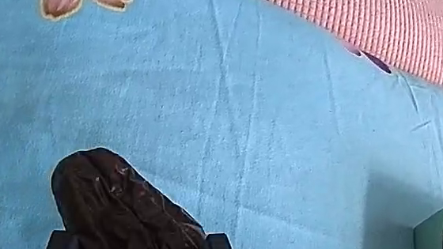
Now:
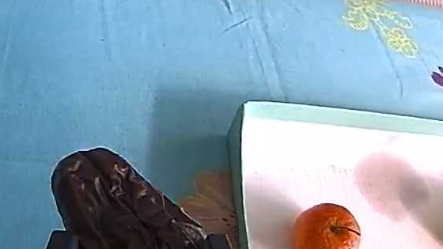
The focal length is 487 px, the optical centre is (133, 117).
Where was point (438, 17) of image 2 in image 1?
out of view
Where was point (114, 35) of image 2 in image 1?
[339, 110]
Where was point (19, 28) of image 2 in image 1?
[263, 77]
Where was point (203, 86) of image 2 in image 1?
[403, 179]
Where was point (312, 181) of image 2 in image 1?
out of view
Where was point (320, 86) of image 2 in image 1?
out of view
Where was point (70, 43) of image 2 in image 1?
[306, 106]
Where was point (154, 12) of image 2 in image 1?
[366, 95]
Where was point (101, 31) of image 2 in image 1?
[329, 102]
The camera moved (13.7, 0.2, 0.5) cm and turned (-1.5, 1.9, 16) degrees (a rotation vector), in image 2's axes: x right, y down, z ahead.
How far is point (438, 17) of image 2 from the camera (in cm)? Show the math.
Same point in image 1: out of view, so can't triangulate
Estimated depth ≈ 41.4 cm
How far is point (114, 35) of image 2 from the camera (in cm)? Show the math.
Same point in image 1: (339, 110)
Lens distortion: too large to triangulate
Estimated depth ≈ 31.6 cm
